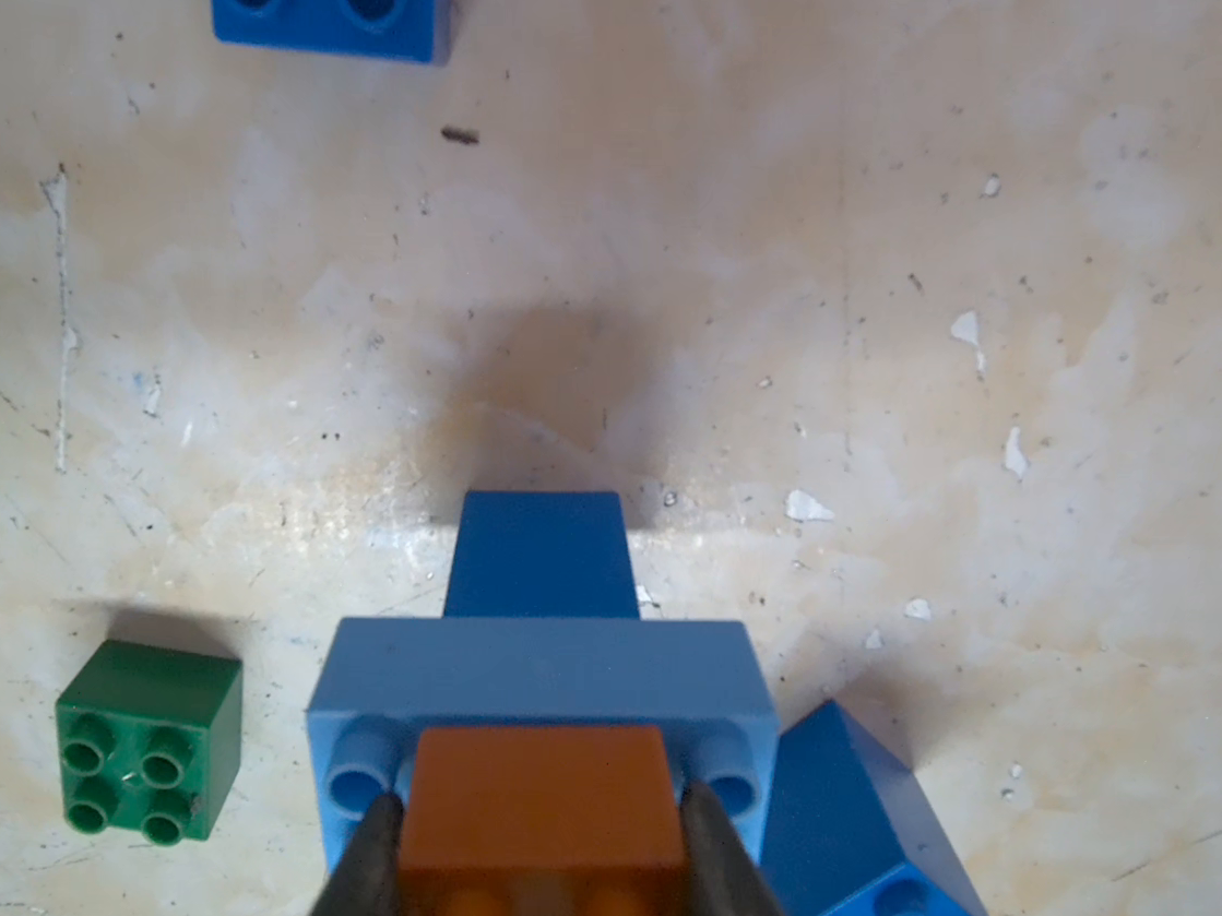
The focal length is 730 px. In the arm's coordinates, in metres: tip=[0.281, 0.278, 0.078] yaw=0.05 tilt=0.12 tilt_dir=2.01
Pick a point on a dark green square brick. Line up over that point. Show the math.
Dark green square brick: pixel (146, 712)
Spot straight below the gripper: (539, 830)
Gap right in the picture: about -0.083 m
Gap up in the picture: about -0.027 m, ignoring height (the point only appears above the landing spot because of the viewpoint)
Picture right, in the arm's axes = (cos(yaw), sin(yaw)) = (cos(0.05), sin(0.05)) = (0.999, 0.050)
Picture up, in the arm's axes = (-sin(yaw), cos(yaw)) = (-0.050, 0.999)
Move = gap right * picture right + gap up * picture up = -0.083 * (0.999, 0.050) + (-0.027) * (-0.050, 0.999) = (-0.082, -0.031) m
Target = tip + move = (0.281, 0.278) + (-0.082, -0.031) = (0.199, 0.247) m
Length of the move = sqrt((-0.082)^2 + (-0.031)^2) = 0.088 m
Lined up already (within 0.02 m)? 0.088 >= 0.02, so no
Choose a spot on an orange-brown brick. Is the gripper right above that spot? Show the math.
Orange-brown brick: pixel (540, 848)
Spot straight below the gripper: (539, 830)
Gap right in the picture: about 0.001 m
Gap up in the picture: about 0.013 m, ignoring height (the point only appears below the landing spot because of the viewpoint)
Picture right, in the arm's axes = (cos(yaw), sin(yaw)) = (cos(0.05), sin(0.05)) = (0.999, 0.050)
Picture up, in the arm's axes = (-sin(yaw), cos(yaw)) = (-0.050, 0.999)
Move = gap right * picture right + gap up * picture up = 0.001 * (0.999, 0.050) + 0.013 * (-0.050, 0.999) = (0.000, 0.013) m
Target = tip + move = (0.281, 0.278) + (0.000, 0.013) = (0.281, 0.291) m
Length of the move = sqrt(0.000^2 + 0.013^2) = 0.013 m
Lined up (within 0.02 m)? 0.013 < 0.02, so yes
